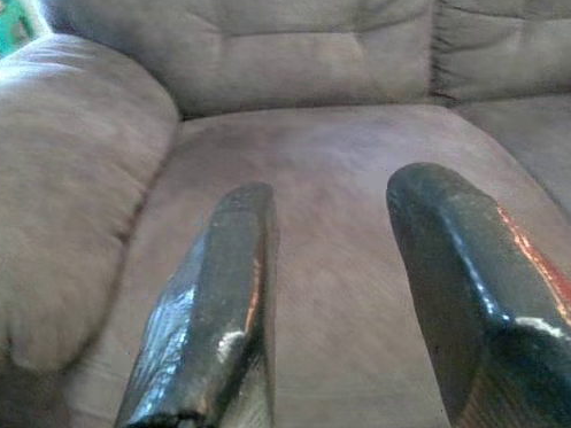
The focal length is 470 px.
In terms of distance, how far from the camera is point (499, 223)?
68 mm

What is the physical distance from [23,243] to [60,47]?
452 millimetres

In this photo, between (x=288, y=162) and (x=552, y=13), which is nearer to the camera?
(x=288, y=162)

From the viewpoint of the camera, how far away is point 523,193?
535mm

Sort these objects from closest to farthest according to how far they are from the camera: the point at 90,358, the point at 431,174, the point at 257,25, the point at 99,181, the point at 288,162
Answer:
1. the point at 431,174
2. the point at 90,358
3. the point at 99,181
4. the point at 288,162
5. the point at 257,25

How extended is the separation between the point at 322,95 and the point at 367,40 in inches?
4.66

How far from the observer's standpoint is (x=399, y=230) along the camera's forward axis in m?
0.098

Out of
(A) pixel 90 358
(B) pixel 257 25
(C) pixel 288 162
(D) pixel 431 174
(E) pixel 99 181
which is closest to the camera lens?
(D) pixel 431 174

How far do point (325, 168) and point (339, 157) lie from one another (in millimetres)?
30

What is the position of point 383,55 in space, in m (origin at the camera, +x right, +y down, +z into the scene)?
(0.166, -0.270, 0.779)

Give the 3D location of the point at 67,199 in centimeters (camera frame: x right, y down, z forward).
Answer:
(-19.3, -1.3, 40.4)

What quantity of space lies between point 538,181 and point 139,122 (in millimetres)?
511

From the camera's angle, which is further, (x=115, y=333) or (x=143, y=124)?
(x=143, y=124)

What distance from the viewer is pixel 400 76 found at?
0.794 metres

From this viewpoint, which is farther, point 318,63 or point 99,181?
point 318,63

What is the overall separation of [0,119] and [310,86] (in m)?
0.475

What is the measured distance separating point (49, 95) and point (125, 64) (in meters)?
0.220

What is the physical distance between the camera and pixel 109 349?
395 millimetres

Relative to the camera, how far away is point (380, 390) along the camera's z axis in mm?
401

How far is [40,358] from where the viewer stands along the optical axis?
338 millimetres

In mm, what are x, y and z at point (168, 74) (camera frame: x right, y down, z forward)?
(-190, -228, 739)

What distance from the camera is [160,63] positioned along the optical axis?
73.2 cm

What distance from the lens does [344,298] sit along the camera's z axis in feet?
1.369
